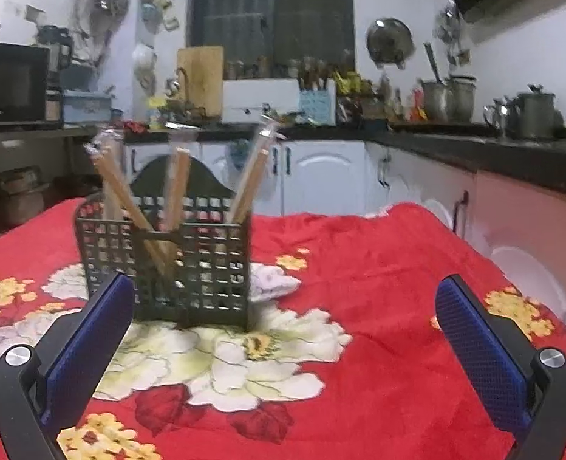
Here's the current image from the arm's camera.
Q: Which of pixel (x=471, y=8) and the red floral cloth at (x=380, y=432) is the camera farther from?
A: Pixel (x=471, y=8)
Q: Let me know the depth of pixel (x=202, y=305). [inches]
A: 14 inches
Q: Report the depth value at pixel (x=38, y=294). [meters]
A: 0.37 meters
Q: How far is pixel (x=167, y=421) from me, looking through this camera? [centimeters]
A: 22 centimeters
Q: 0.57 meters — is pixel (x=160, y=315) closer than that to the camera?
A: Yes
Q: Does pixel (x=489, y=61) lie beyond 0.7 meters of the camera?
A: Yes
